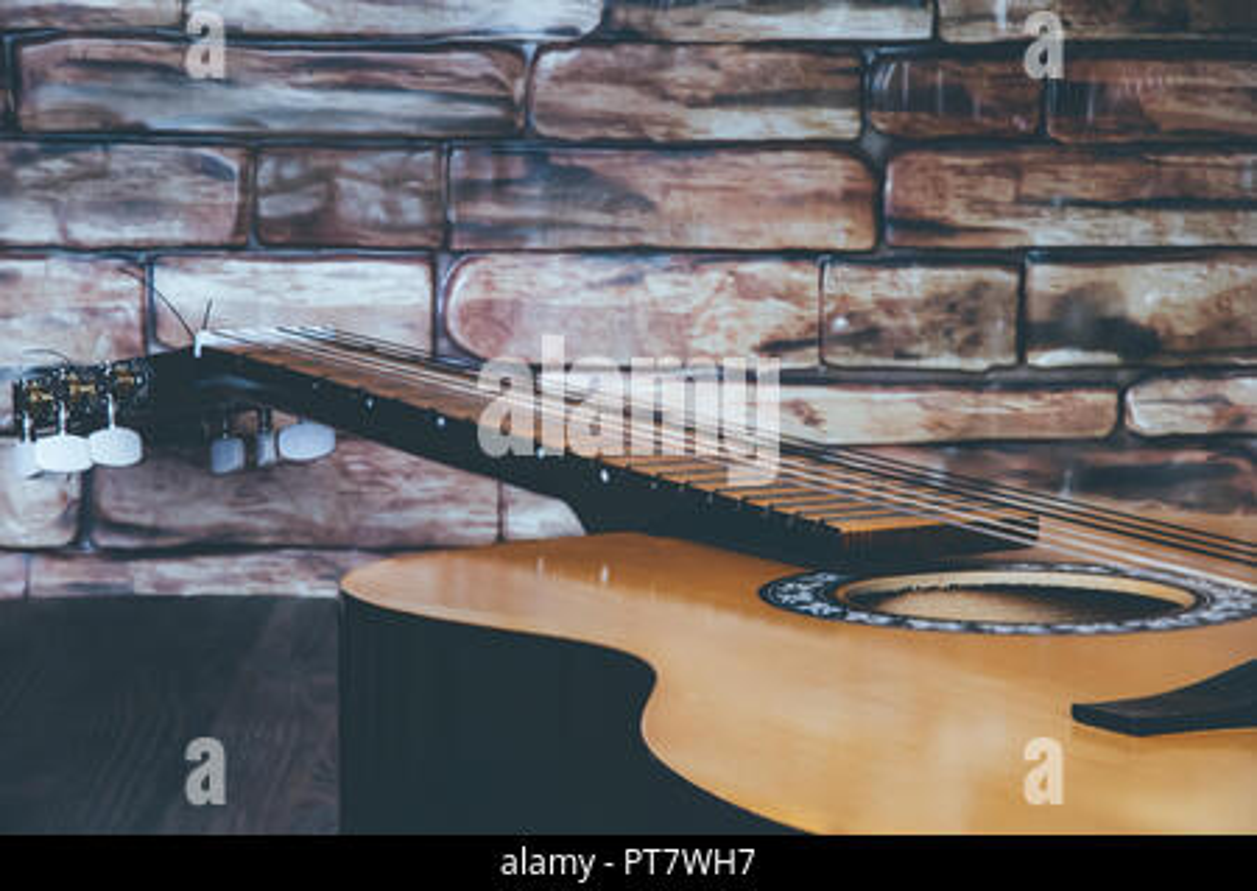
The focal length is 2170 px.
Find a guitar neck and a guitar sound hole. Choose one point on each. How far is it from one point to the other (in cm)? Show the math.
Guitar neck: at (590, 481), depth ≈ 70.5 cm
Guitar sound hole: at (1018, 599), depth ≈ 67.0 cm
Gap in the image plane ≈ 13.7 cm
Depth gap = 70.5 - 67.0 = 3.5 cm
Straight-line distance = √(gap in the image plane² + depth gap²) = √(13.7² + 3.5²) = 14.1 cm
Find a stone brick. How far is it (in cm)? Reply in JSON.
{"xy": [272, 90], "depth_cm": 94.9}
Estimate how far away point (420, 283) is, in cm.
95.8
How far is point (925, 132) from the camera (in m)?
0.963
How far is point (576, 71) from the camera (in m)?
0.954
